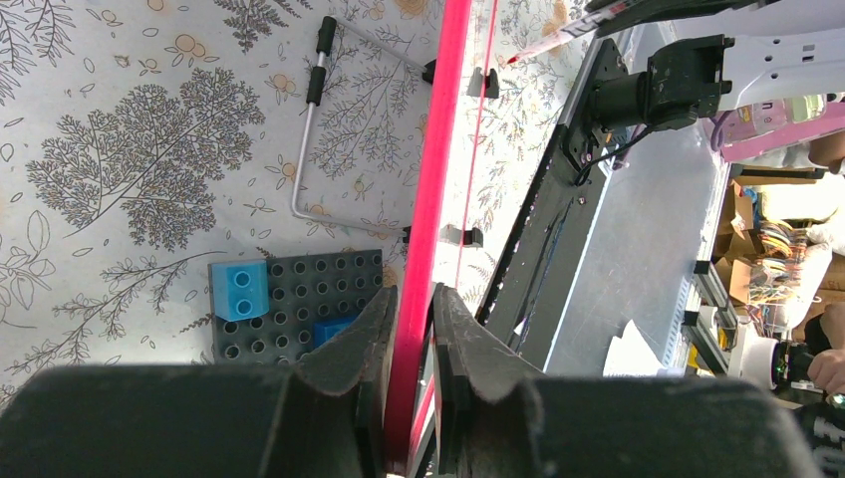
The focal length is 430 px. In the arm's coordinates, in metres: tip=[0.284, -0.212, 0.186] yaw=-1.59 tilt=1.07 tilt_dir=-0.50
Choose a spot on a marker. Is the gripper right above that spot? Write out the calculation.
Marker: at (588, 24)
Going straight down, the gripper lands at: (269, 277)
Error right in the picture ≈ 0.154 m
Error up in the picture ≈ 0.159 m
Picture right, in the arm's axes = (cos(yaw), sin(yaw)) = (cos(-1.59), sin(-1.59)) = (-0.019, -1.000)
Picture up, in the arm's axes = (-sin(yaw), cos(yaw)) = (1.000, -0.019)
Move = error right × picture right + error up × picture up = 0.154 × (-0.019, -1.000) + 0.159 × (1.000, -0.019) = (0.156, -0.157) m
Goal = tip + move = (0.284, -0.212) + (0.156, -0.157) = (0.440, -0.369) m
Length of the move = √(0.156² + (-0.157)²) = 0.221 m
Lined up (within 0.02 m)? 0.221 ≥ 0.02, so no
